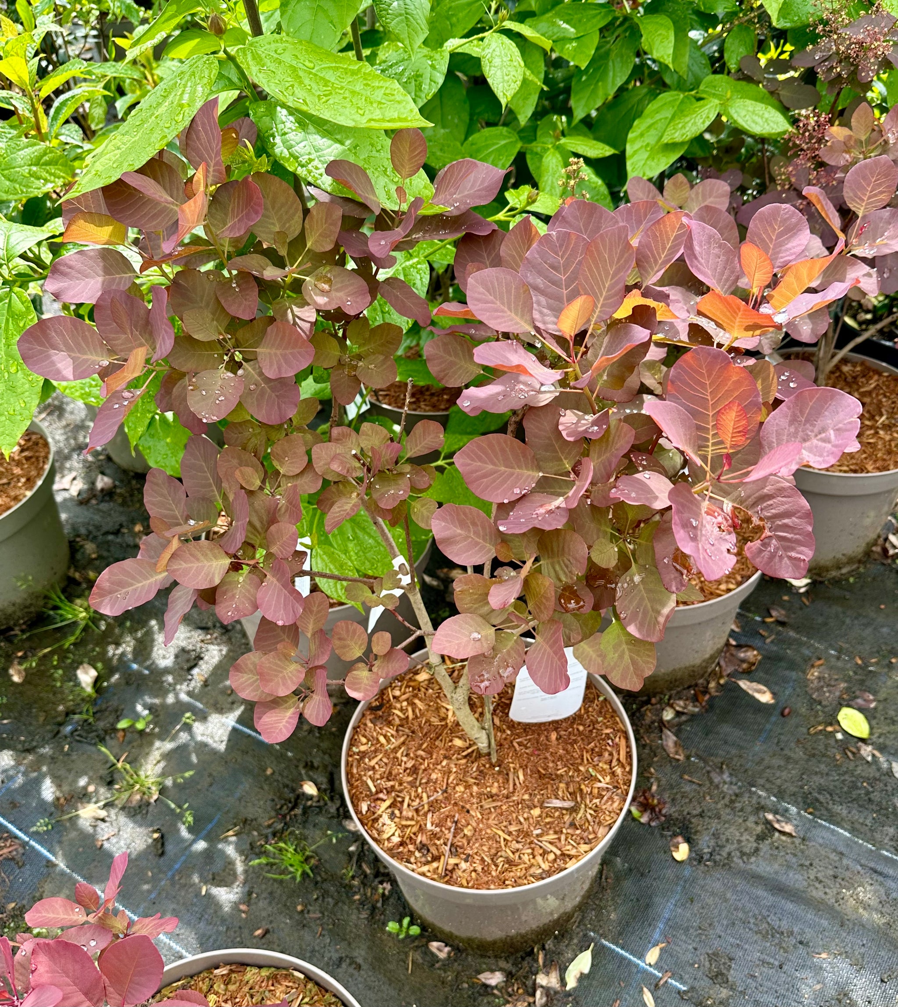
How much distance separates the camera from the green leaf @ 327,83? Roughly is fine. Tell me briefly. About 750 mm.
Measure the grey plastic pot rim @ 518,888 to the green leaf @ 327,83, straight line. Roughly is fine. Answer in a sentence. I get 720 mm.
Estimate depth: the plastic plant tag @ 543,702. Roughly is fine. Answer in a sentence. Its depth is about 1125 mm.
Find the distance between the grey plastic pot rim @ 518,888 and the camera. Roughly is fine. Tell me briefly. 1045 mm, roughly.
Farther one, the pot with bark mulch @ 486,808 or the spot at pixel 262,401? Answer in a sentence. The pot with bark mulch @ 486,808 is further away.
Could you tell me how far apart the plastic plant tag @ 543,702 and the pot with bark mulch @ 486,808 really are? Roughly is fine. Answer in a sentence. My estimate is 120 mm.
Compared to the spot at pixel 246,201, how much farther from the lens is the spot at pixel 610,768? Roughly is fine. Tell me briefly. Around 359 mm deeper.
